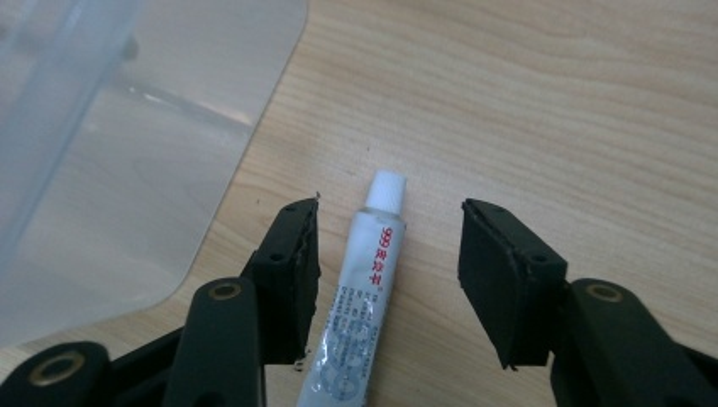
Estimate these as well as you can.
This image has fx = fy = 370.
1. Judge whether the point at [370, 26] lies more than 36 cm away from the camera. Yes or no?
No.
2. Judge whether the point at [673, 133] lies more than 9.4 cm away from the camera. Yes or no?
Yes.
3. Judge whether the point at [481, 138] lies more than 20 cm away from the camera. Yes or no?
No.
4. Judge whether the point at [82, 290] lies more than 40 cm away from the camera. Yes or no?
No.
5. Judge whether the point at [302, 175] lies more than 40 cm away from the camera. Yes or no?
No.
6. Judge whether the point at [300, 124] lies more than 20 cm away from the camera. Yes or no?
No.
